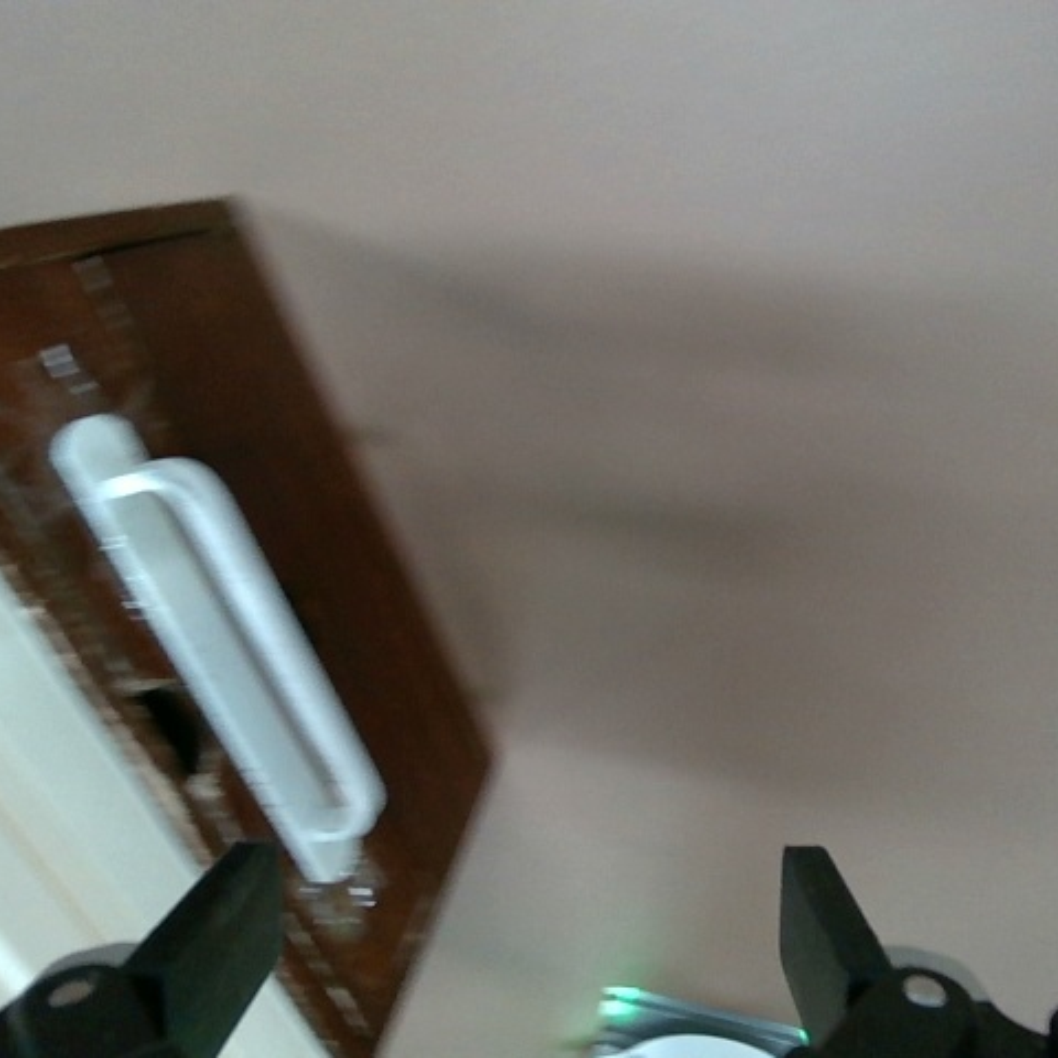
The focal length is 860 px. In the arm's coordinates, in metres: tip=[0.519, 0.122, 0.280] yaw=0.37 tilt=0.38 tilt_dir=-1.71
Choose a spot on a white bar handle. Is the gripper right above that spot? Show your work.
White bar handle: pixel (177, 541)
Where the gripper would land: (674, 364)
Gap right in the image ≈ -0.168 m
Gap up in the image ≈ -0.026 m
Image right, in the arm's axes = (cos(yaw), sin(yaw)) = (cos(0.37), sin(0.37)) = (0.932, 0.362)
Image up, in the arm's axes = (-sin(yaw), cos(yaw)) = (-0.362, 0.932)
Move = gap right × image right + gap up × image up = -0.168 × (0.932, 0.362) + (-0.026) × (-0.362, 0.932) = (-0.147, -0.085) m
New position = tip + move = (0.519, 0.122) + (-0.147, -0.085) = (0.372, 0.037) m
Distance to move = √((-0.147)² + (-0.085)²) = 0.170 m
Lined up (within 0.02 m)? 0.170 ≥ 0.02, so no
